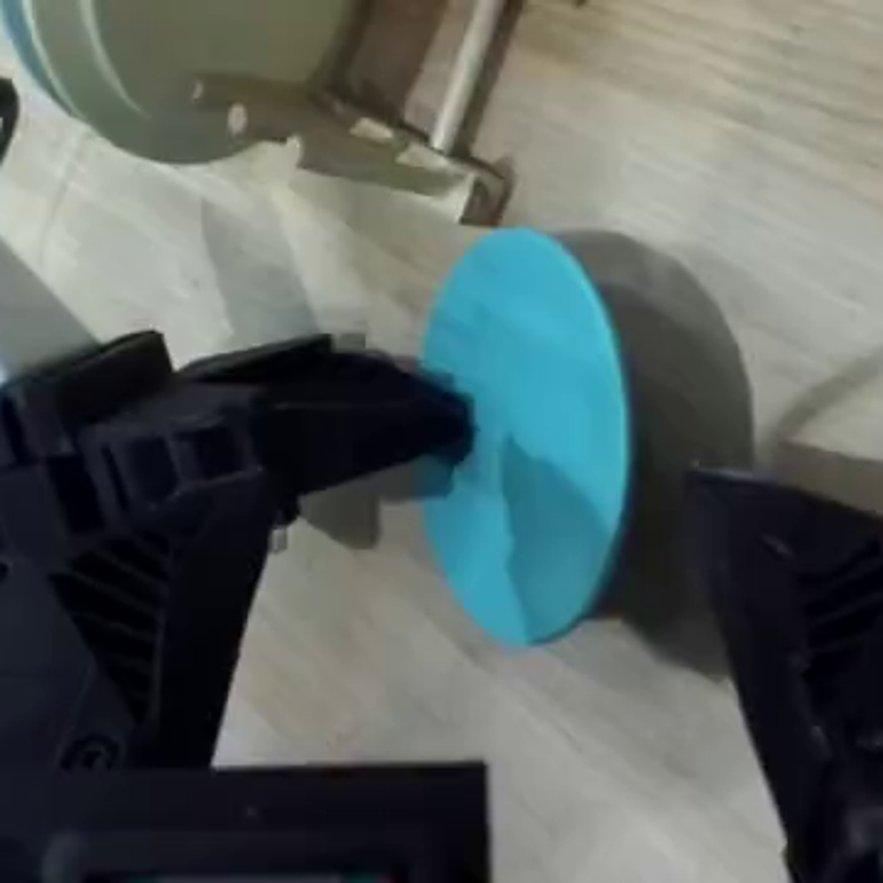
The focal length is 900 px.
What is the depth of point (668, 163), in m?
0.242
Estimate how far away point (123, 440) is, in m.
0.242
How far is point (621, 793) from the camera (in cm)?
26.6
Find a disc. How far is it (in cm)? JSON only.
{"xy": [526, 506], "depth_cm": 24.5}
